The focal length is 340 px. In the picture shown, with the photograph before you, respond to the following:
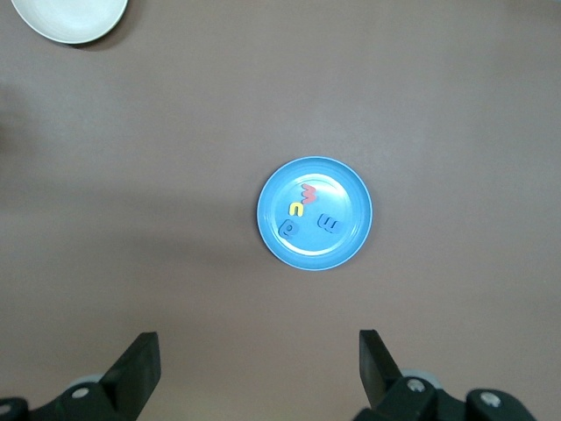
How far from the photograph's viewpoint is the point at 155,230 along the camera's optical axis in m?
0.61

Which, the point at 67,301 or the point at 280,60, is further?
the point at 67,301

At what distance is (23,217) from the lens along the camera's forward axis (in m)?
0.61

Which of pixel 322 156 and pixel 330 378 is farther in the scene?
pixel 330 378

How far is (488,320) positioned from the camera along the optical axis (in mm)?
624

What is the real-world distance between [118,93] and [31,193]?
0.793 ft

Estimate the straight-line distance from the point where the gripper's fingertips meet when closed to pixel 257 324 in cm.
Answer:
48.8

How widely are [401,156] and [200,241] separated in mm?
387

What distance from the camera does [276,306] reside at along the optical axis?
623 mm

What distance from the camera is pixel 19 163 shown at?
59.9 cm

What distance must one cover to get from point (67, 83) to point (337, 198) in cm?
51.0

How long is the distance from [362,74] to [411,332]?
0.47 m

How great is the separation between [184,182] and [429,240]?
0.45 meters

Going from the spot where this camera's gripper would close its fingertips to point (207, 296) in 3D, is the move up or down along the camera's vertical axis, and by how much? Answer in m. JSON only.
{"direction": "down", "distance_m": 0.095}

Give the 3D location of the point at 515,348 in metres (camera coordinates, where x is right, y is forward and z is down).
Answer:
(0.437, 0.629, 0.256)

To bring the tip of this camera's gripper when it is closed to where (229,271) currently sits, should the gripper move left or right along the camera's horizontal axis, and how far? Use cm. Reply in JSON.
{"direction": "left", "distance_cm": 8.6}

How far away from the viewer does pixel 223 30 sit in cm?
57.1

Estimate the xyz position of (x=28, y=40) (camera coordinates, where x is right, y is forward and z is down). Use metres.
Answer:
(-0.434, 0.575, -0.292)

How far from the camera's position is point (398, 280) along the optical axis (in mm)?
617

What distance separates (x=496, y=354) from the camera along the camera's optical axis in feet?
2.07

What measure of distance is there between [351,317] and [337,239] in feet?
0.50

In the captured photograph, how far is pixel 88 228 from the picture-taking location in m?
0.61

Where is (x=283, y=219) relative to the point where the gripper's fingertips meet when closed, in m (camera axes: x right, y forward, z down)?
(0.013, 0.437, -0.046)

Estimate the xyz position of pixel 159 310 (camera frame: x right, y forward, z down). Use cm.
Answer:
(-22.7, 62.5, 18.3)
